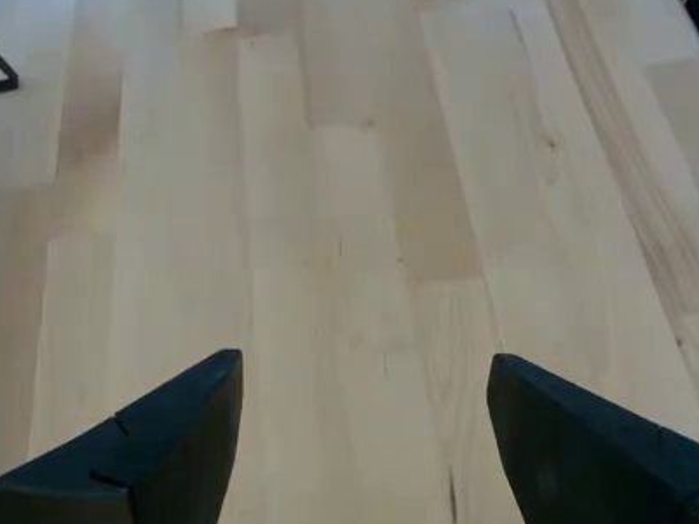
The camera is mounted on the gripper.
### How far is the spot at pixel (687, 39) from the spot at pixel (288, 307)? Give it in meters. Tell me briefly.
Straight line: 0.340 m.

### At what distance from the camera does the spot at pixel (288, 307) appear? Give it in meters. Answer in a sentence.
I'd say 0.345 m.

### The spot at pixel (288, 26) nearer to the lens than the spot at pixel (368, 275)?
No

### In this image, which is closer: the spot at pixel (305, 251) or the spot at pixel (687, 39)? Answer in a sentence.
The spot at pixel (305, 251) is closer.

